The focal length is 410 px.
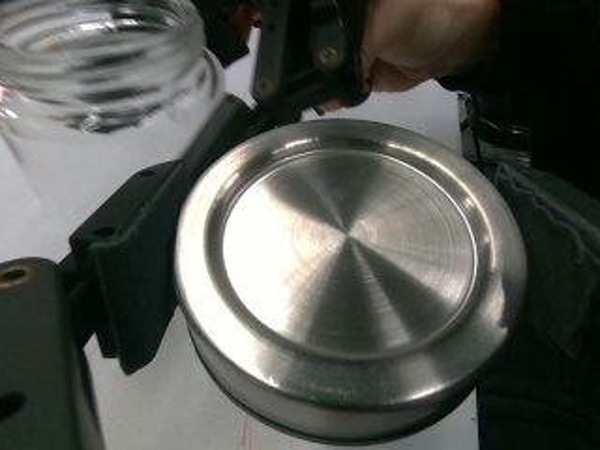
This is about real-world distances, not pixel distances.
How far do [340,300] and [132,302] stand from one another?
0.039 metres

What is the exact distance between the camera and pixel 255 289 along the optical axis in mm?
80

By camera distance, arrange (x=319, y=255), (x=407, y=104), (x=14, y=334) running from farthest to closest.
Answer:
(x=407, y=104) → (x=319, y=255) → (x=14, y=334)

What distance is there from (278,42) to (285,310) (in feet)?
0.332

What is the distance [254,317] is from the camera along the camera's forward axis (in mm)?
76

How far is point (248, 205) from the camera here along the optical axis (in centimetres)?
9.3

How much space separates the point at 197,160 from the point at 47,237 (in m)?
0.202

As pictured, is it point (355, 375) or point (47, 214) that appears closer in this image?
point (355, 375)

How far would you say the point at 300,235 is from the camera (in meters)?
0.088

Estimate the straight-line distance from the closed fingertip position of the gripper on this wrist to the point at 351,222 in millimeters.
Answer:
19

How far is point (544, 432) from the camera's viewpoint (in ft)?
0.621

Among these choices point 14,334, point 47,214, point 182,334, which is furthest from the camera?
point 47,214

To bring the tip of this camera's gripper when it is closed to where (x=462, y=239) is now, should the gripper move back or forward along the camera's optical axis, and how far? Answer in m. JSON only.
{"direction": "back", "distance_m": 0.021}

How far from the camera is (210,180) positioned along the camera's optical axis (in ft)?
0.308

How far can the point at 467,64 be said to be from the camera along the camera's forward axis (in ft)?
0.724

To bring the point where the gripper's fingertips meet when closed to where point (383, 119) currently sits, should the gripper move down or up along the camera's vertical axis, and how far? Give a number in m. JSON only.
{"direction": "up", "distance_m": 0.091}

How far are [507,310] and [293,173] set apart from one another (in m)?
0.054

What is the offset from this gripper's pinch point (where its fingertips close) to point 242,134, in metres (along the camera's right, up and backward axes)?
(-0.028, 0.026, -0.032)

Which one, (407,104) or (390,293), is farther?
(407,104)

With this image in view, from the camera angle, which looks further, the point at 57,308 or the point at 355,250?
the point at 355,250

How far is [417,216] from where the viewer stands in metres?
0.089

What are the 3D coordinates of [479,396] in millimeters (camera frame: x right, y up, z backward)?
(90, -87, -201)

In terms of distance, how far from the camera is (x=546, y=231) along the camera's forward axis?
86 millimetres

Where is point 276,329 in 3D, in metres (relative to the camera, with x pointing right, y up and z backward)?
(-0.004, -0.019, -0.075)

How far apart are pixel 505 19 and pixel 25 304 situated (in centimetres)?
25.1

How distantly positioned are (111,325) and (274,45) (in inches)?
4.18

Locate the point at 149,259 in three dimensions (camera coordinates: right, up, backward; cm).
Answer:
(-3.0, -0.7, -8.2)
